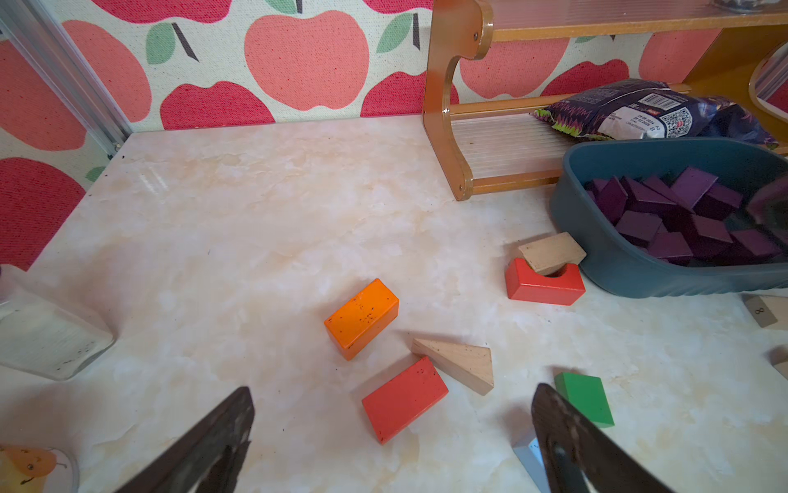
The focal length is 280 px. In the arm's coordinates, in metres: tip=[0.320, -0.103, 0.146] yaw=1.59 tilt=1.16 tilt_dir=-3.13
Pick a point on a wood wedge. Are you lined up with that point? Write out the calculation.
Wood wedge: at (459, 363)
Going straight down, the gripper lands at: (387, 440)
Gap right in the picture ≈ 0.053 m
Gap up in the picture ≈ 0.043 m
Picture right, in the arm's axes = (cos(yaw), sin(yaw)) = (cos(1.59), sin(1.59)) = (-0.019, 1.000)
Picture up, in the arm's axes = (-sin(yaw), cos(yaw)) = (-1.000, -0.019)
Move = gap right · picture right + gap up · picture up = 0.053 · (-0.019, 1.000) + 0.043 · (-1.000, -0.019) = (-0.044, 0.052) m
New position = tip + move = (0.320, -0.103) + (-0.044, 0.052) = (0.276, -0.051) m
Distance to move = √((-0.044)² + 0.052²) = 0.068 m
Lined up (within 0.02 m)? 0.068 ≥ 0.02, so no
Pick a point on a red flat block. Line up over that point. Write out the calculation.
Red flat block: at (404, 399)
Going straight down, the gripper lands at: (387, 440)
Gap right in the picture ≈ 0.012 m
Gap up in the picture ≈ 0.024 m
Picture right, in the arm's axes = (cos(yaw), sin(yaw)) = (cos(1.59), sin(1.59)) = (-0.019, 1.000)
Picture up, in the arm's axes = (-sin(yaw), cos(yaw)) = (-1.000, -0.019)
Move = gap right · picture right + gap up · picture up = 0.012 · (-0.019, 1.000) + 0.024 · (-1.000, -0.019) = (-0.024, 0.012) m
New position = tip + move = (0.320, -0.103) + (-0.024, 0.012) = (0.296, -0.091) m
Distance to move = √((-0.024)² + 0.012²) = 0.027 m
Lined up before moving (within 0.02 m)? 0.027 ≥ 0.02, so no
